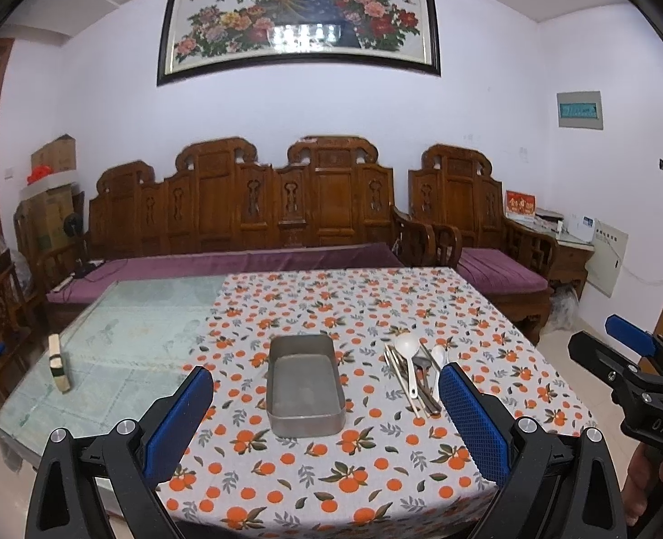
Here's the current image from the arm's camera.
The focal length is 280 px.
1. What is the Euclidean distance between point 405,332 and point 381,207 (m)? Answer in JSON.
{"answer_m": 1.09}
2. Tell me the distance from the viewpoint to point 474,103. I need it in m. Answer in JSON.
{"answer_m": 1.45}
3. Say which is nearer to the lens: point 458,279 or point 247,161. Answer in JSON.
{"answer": "point 458,279"}
